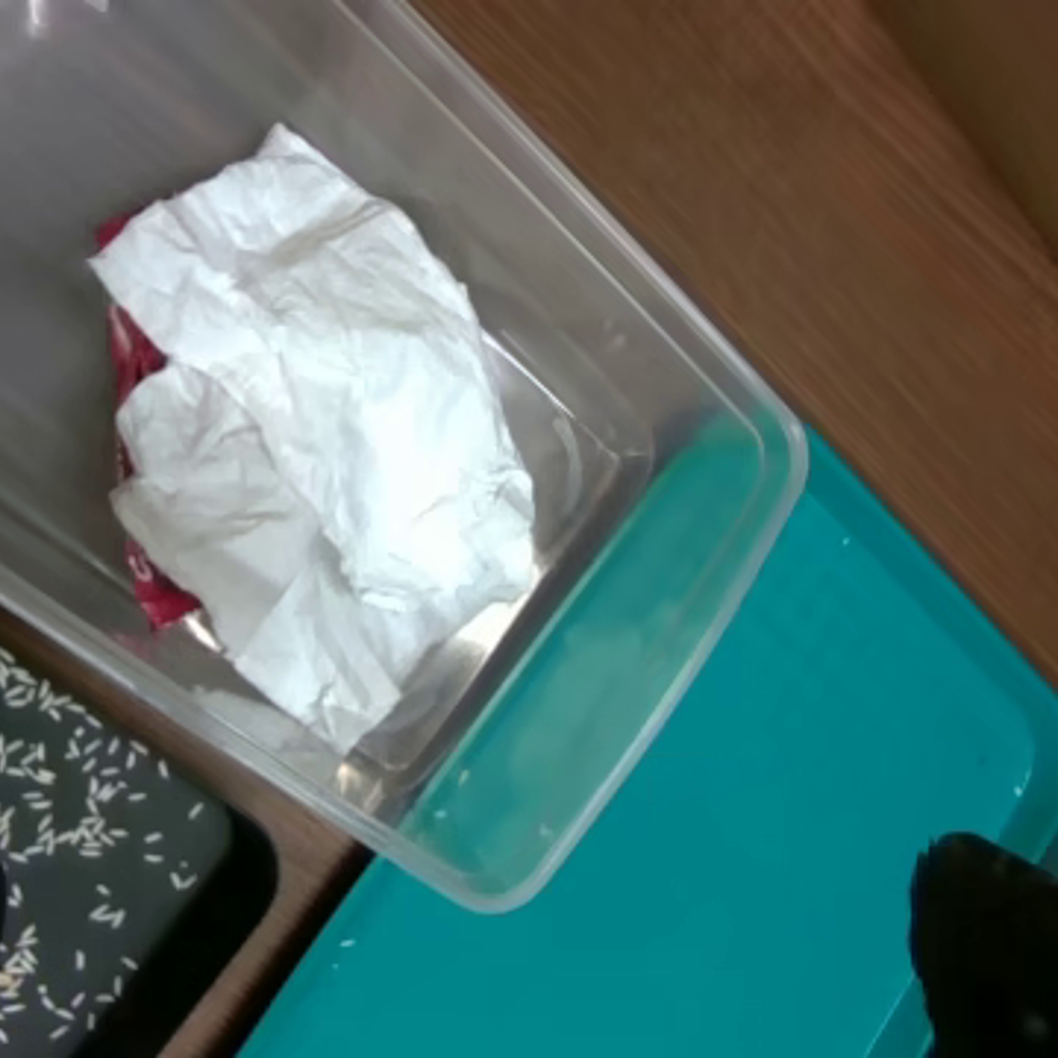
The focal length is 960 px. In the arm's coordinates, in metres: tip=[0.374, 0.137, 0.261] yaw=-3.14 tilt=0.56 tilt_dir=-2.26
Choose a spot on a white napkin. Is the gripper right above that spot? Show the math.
White napkin: pixel (324, 498)
Where the gripper would land: (200, 613)
Error right in the picture ≈ 0.038 m
Error up in the picture ≈ 0.036 m
Picture right, in the arm's axes = (cos(yaw), sin(yaw)) = (cos(-3.14), sin(-3.14)) = (-1.000, -0.002)
Picture up, in the arm's axes = (-sin(yaw), cos(yaw)) = (0.002, -1.000)
Move = error right × picture right + error up × picture up = 0.038 × (-1.000, -0.002) + 0.036 × (0.002, -1.000) = (-0.038, -0.036) m
Target = tip + move = (0.374, 0.137) + (-0.038, -0.036) = (0.336, 0.101) m
Length of the move = √((-0.038)² + (-0.036)²) = 0.052 m
Lined up (within 0.02 m)? 0.052 ≥ 0.02, so no
